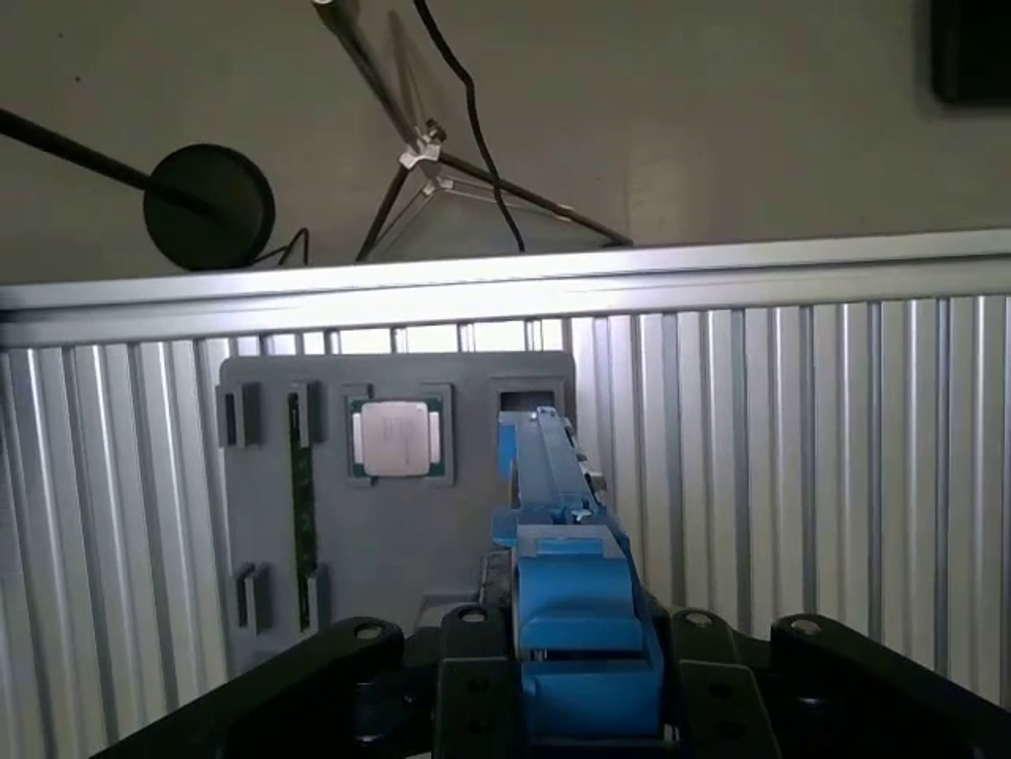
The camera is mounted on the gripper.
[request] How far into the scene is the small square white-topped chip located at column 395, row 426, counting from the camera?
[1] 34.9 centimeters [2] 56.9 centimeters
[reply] [1]
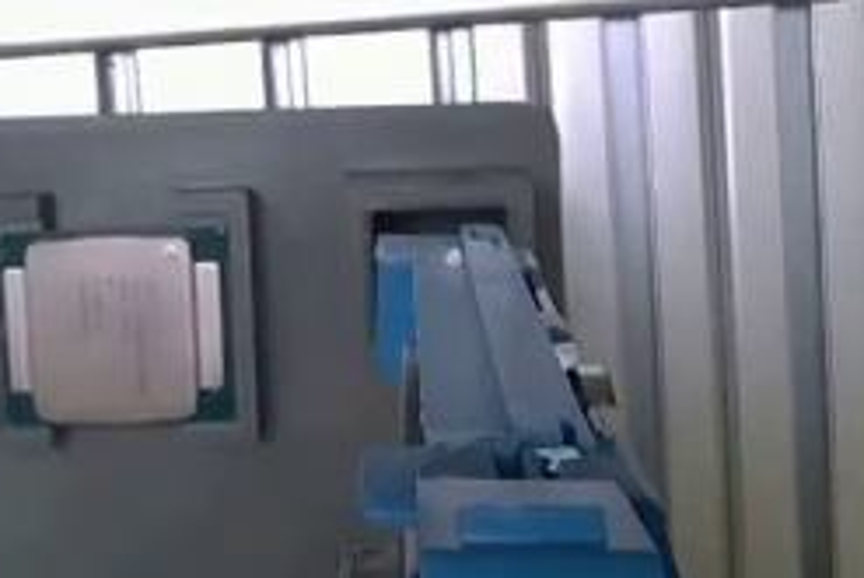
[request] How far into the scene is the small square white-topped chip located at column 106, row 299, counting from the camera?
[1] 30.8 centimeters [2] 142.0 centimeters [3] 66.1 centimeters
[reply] [1]
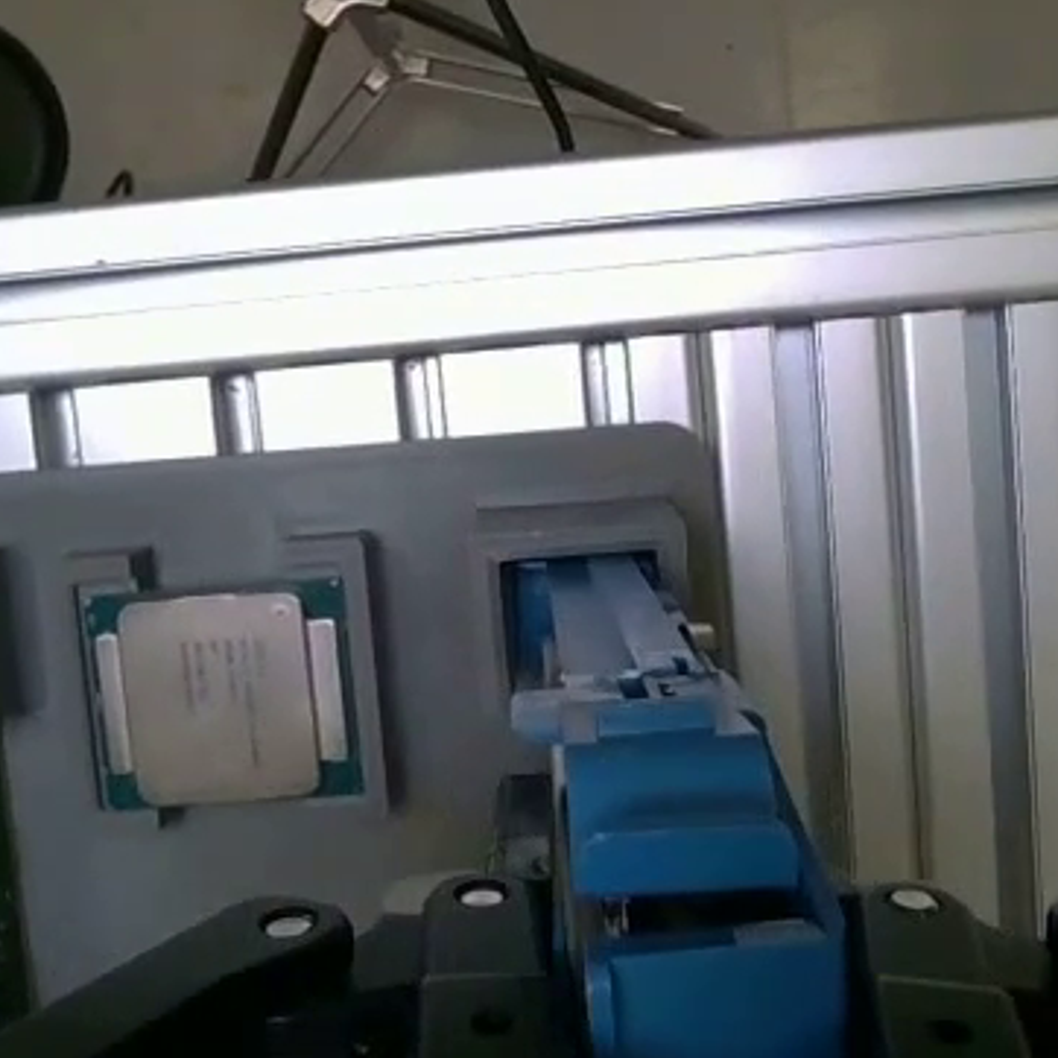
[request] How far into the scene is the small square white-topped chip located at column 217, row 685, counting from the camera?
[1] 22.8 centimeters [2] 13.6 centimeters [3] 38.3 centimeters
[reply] [1]
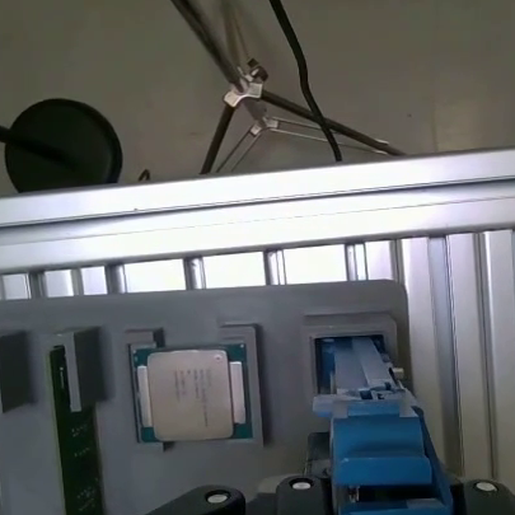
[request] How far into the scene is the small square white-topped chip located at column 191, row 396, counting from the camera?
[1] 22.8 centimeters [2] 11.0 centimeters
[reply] [1]
